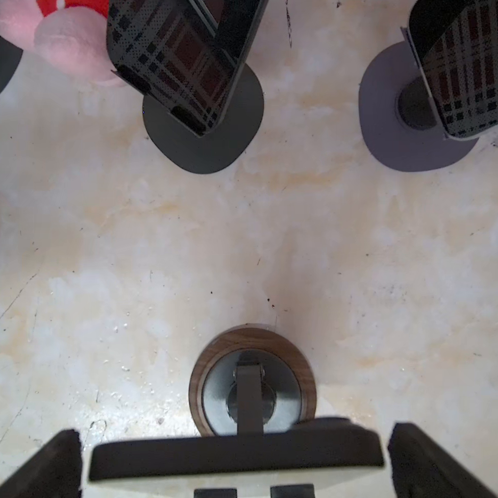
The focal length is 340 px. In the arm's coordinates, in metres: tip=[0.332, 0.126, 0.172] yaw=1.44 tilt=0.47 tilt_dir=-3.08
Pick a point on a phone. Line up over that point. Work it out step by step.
Phone: pixel (235, 462)
Going straight down, the gripper lands at: (232, 455)
Error right in the picture ≈ 0.004 m
Error up in the picture ≈ 0.011 m (measured in the arm's xy plane; from this camera angle, the point appears below the landing spot)
Picture right, in the arm's axes = (cos(yaw), sin(yaw)) = (cos(1.44), sin(1.44)) = (0.130, 0.991)
Picture up, in the arm's axes = (-sin(yaw), cos(yaw)) = (-0.991, 0.130)
Move = error right · picture right + error up · picture up = 0.004 · (0.130, 0.991) + 0.011 · (-0.991, 0.130) = (-0.010, 0.005) m
Goal = tip + move = (0.332, 0.126) + (-0.010, 0.005) = (0.322, 0.131) m
Length of the move = √((-0.010)² + 0.005²) = 0.011 m
Already lined up (within 0.02 m)? 0.011 < 0.02, so yes
